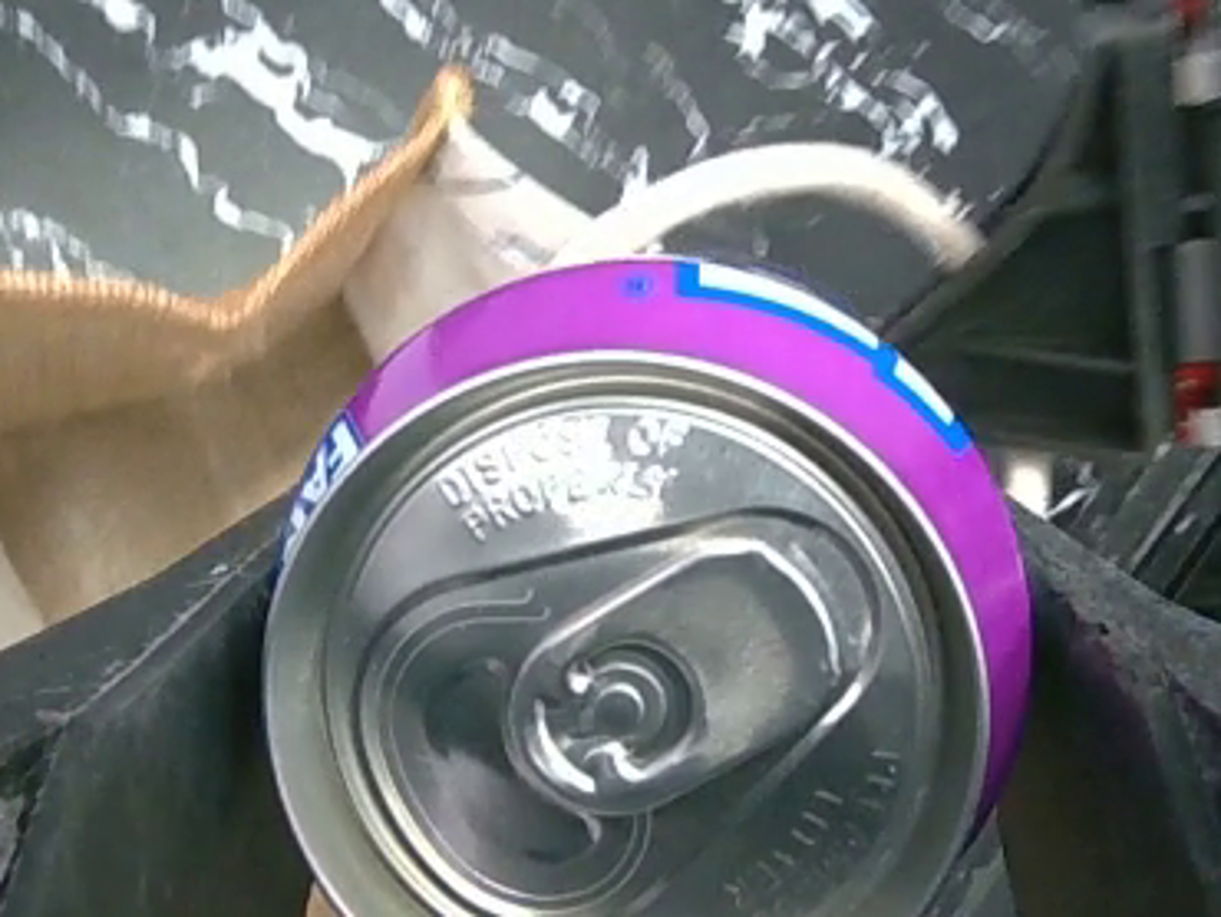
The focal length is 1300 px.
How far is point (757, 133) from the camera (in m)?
0.47
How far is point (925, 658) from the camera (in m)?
0.10
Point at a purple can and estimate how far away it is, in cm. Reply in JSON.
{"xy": [651, 621], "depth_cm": 10.1}
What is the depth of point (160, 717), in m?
0.09
